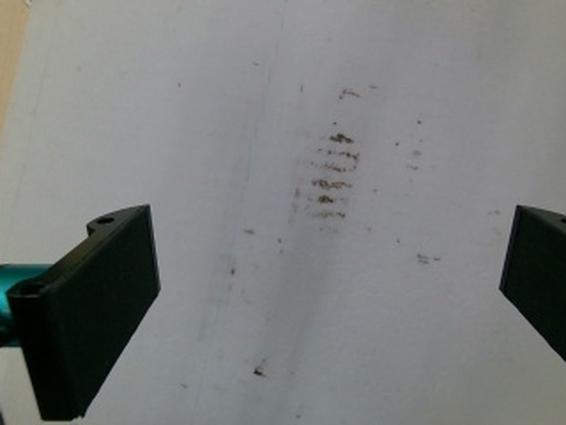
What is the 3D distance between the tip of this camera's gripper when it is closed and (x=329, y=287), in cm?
16.9

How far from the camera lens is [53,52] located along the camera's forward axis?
30.5 centimetres

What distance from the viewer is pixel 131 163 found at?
29.4 cm

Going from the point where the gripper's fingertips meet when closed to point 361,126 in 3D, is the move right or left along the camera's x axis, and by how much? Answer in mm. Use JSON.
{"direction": "right", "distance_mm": 43}

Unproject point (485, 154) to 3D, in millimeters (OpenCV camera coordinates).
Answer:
(141, -40, 262)

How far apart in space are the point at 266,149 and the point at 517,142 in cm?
17.6

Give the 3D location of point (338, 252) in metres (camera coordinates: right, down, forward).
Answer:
(0.040, 0.028, 0.273)

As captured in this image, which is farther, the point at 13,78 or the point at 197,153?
the point at 13,78

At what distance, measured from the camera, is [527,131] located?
0.26 meters

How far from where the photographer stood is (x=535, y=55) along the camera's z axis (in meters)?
0.26

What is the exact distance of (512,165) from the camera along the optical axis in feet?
0.85

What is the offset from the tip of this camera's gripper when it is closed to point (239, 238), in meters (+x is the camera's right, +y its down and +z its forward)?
(-0.045, 0.012, 0.170)

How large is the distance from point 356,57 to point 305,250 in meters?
0.14

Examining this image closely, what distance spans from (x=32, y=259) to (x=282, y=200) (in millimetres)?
202

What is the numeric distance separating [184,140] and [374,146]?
140 mm

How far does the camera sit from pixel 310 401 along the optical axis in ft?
0.90

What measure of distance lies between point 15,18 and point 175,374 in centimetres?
31.8

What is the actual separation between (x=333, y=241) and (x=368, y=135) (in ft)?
0.26

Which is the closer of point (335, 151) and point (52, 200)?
point (335, 151)

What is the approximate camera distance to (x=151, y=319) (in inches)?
11.37

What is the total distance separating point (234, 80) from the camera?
0.28m

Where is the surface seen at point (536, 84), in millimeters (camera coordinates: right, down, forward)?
(176, -89, 258)

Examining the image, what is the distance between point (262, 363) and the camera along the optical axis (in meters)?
0.28

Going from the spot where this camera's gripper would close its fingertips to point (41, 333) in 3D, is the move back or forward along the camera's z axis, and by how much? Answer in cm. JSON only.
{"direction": "back", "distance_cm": 5.0}

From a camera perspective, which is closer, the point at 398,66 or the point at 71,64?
the point at 398,66
